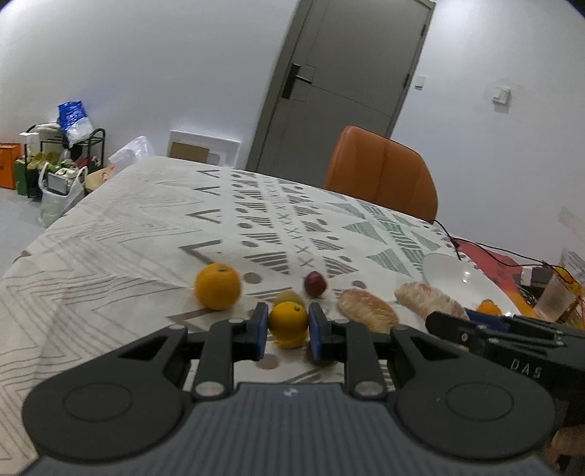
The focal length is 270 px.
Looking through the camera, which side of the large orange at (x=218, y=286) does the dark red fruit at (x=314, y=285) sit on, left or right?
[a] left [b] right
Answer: [b] right
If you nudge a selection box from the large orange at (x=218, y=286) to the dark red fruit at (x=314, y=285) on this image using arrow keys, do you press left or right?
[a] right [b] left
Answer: [a] right
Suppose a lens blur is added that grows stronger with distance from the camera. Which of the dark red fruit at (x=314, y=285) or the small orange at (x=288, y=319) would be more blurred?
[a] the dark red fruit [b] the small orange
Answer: [a] the dark red fruit
